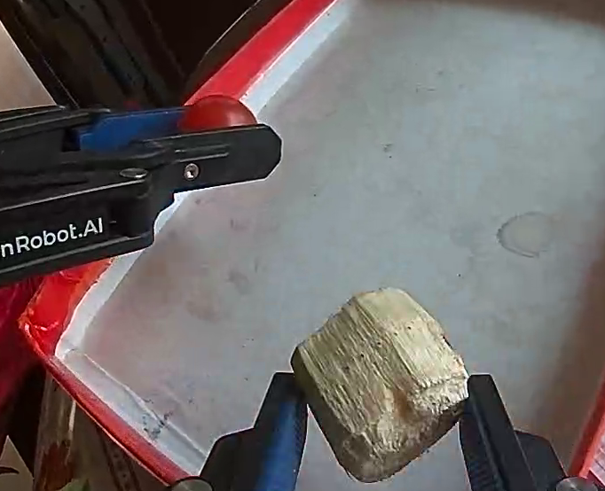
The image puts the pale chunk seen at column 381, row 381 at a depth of 11 centimeters.
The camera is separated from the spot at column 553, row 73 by 23 centimeters.
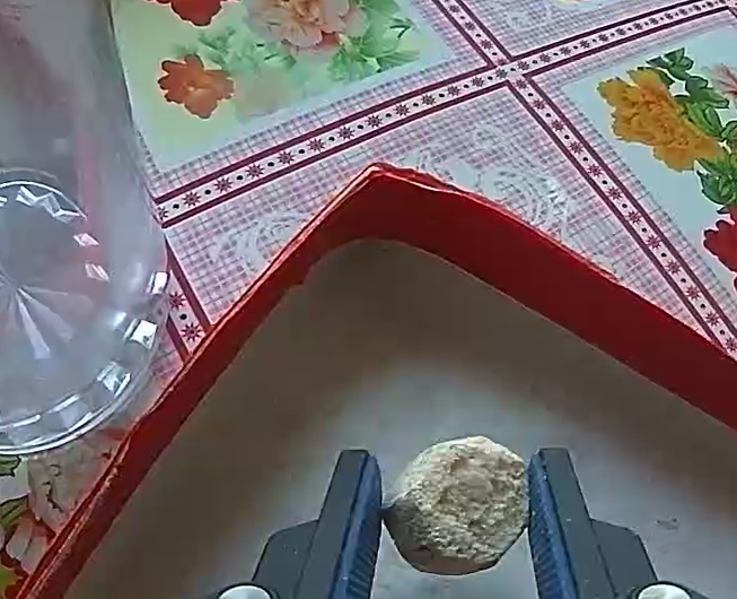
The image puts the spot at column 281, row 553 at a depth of 10 centimeters.
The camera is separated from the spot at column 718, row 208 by 20 centimeters.
